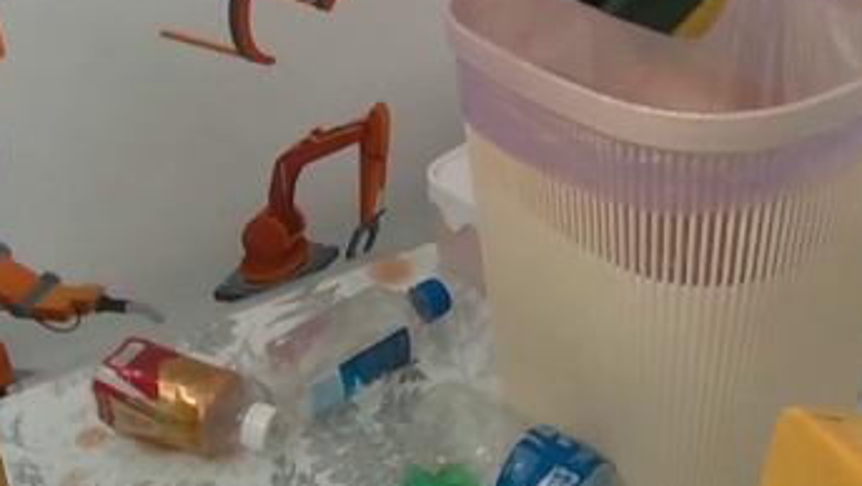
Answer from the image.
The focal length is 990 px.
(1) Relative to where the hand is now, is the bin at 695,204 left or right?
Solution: right
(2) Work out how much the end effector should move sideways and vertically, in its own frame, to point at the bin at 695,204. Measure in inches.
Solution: right: 5.9 inches; down: 7.0 inches
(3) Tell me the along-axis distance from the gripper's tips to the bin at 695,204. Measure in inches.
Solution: 12.9 inches
